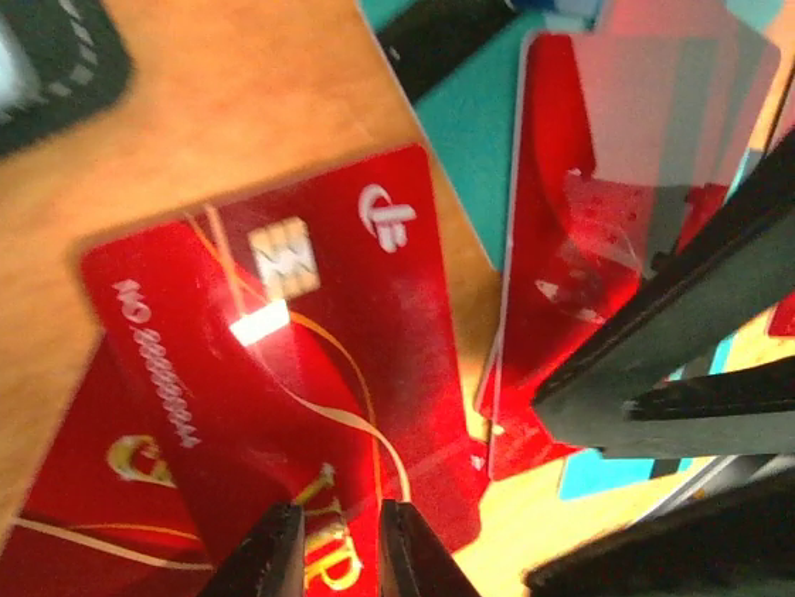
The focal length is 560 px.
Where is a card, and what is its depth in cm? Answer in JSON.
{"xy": [277, 319], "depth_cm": 8.4}
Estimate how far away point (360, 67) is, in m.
0.078
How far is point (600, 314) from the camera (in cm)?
11.6
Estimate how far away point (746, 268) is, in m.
0.072
